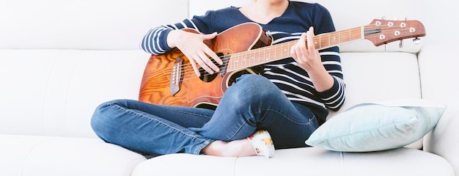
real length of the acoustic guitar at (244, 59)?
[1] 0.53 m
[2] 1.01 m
2

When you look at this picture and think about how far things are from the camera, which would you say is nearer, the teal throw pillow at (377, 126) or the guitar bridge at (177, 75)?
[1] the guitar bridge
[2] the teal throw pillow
2

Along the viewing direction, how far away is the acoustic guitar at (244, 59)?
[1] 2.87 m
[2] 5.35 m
1

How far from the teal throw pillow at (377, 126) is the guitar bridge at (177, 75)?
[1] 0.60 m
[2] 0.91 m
2

